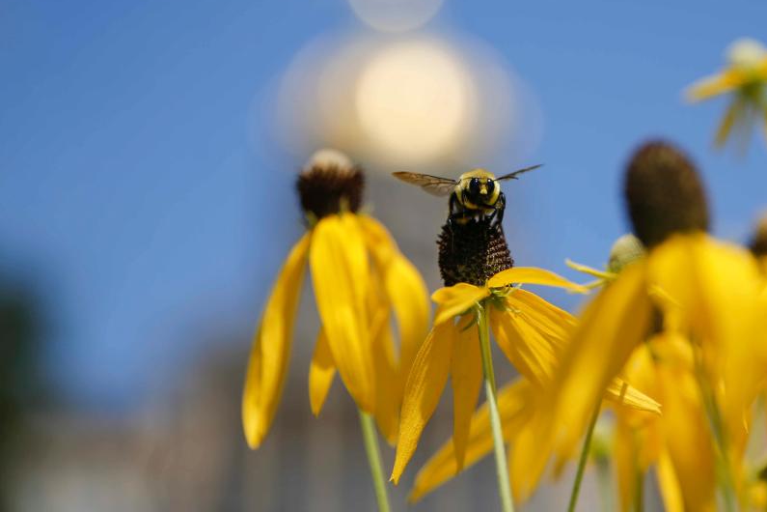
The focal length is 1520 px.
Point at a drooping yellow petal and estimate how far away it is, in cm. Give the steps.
Pixel: (717, 315)
Edge pixels: (690, 236), (744, 442)
Apparent size = sqrt((744 - 690)^2 + (442 - 236)^2) = 213 px
Actual size: about 3.1 cm
Depth = focal length * actual size / apparent size = 1520 * 3.1 / 213 = 22.1 cm
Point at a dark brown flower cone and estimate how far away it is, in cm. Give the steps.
Pixel: (664, 193)
Edge pixels: (651, 141), (673, 234)
Apparent size = sqrt((673 - 651)^2 + (234 - 141)^2) = 96 px
Actual size: about 1.8 cm
Depth = focal length * actual size / apparent size = 1520 * 1.8 / 96 = 28.5 cm
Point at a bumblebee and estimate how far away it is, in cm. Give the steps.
Pixel: (468, 193)
Edge pixels: (393, 174), (503, 197)
Apparent size = sqrt((503 - 393)^2 + (197 - 174)^2) = 112 px
Actual size: about 2.2 cm
Depth = focal length * actual size / apparent size = 1520 * 2.2 / 112 = 29.9 cm
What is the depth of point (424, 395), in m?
0.268
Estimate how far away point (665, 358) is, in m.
0.334
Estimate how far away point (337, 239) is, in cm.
34.7
